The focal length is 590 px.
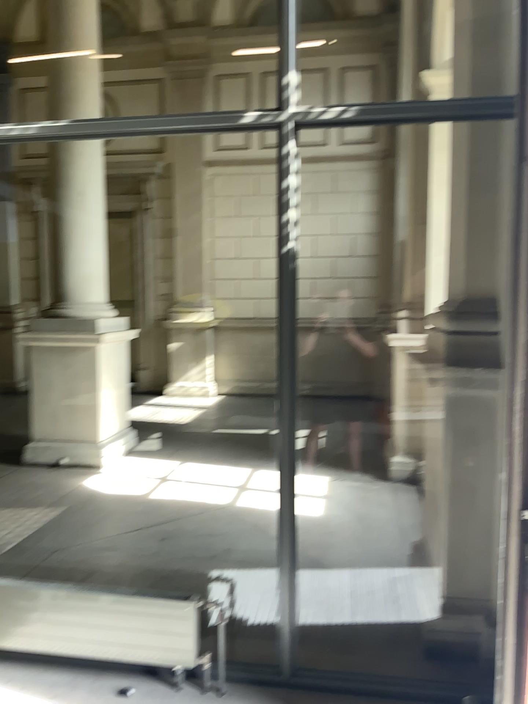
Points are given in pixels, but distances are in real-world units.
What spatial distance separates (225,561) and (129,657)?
1123 millimetres

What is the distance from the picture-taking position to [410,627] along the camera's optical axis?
2.84 metres

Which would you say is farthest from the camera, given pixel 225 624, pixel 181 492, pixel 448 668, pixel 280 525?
pixel 181 492

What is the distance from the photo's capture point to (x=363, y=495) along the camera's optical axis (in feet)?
16.0

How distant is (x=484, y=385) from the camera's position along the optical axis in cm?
257

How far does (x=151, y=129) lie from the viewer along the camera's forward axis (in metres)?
2.38

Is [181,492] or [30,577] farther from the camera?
[181,492]

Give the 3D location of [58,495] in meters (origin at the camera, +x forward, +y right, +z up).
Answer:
(4.73, -1.66, -1.22)

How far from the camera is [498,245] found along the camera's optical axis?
2.52 m

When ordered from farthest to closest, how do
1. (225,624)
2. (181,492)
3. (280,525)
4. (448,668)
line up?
(181,492)
(280,525)
(225,624)
(448,668)

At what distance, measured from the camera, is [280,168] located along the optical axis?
232 centimetres

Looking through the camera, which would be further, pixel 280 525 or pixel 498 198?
pixel 280 525

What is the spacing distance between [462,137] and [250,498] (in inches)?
120

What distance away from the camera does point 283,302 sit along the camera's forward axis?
2.40 m

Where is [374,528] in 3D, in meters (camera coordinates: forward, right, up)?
(4.09, 0.78, -1.28)

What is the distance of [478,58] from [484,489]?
6.53 ft

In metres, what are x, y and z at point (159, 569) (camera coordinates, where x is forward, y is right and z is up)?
(3.48, -0.61, -1.34)

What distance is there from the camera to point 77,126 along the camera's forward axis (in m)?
2.40

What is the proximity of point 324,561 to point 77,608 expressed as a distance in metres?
1.60

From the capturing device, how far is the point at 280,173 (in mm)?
2326

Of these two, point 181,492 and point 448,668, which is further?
point 181,492

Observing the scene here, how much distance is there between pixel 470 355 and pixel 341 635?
4.76ft

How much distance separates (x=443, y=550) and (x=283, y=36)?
2.31m
